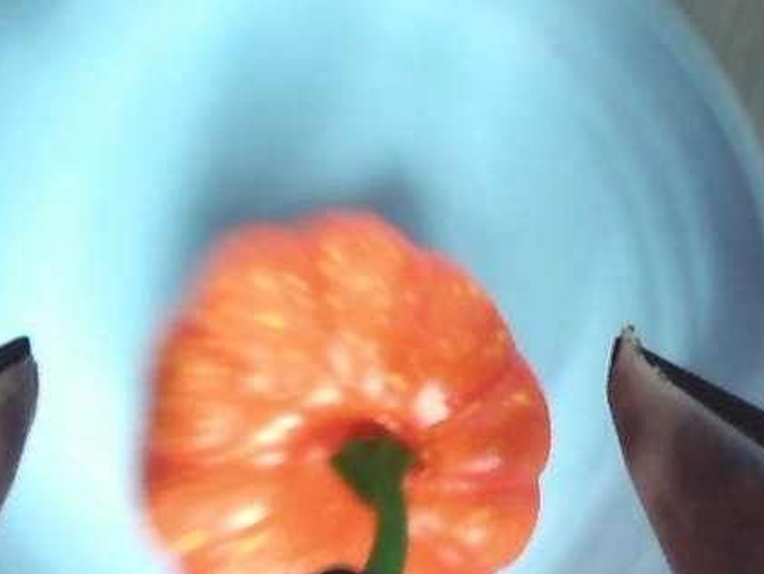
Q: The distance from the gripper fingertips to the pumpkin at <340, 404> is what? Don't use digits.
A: eight millimetres
